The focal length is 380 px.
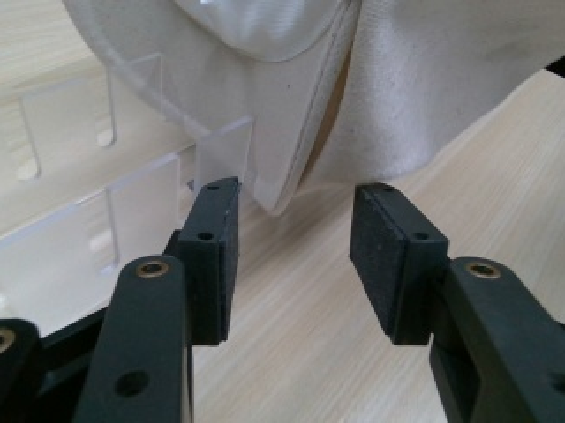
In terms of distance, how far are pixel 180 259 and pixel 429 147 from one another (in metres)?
0.081

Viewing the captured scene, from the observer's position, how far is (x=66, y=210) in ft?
0.382

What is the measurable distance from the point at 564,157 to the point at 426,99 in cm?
25.4

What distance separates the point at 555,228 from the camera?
0.249 meters

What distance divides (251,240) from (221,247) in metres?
0.125

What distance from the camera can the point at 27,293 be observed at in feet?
0.405

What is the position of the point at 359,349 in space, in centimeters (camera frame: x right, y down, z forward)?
(3.5, 6.3, 17.6)

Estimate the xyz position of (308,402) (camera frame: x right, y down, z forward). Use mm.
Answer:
(10, 79, 158)

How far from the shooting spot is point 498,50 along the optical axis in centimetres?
11.3

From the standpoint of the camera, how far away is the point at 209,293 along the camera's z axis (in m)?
0.083

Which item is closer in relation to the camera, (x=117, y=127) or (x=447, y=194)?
(x=117, y=127)

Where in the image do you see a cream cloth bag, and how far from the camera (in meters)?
(392, 97), 0.114 meters

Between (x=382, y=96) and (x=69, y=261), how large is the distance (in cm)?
11.5

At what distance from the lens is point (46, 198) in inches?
7.20

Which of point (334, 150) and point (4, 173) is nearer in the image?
point (334, 150)

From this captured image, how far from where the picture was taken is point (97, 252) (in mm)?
138

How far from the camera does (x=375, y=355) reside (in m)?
0.175

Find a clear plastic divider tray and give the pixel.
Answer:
(73, 203)
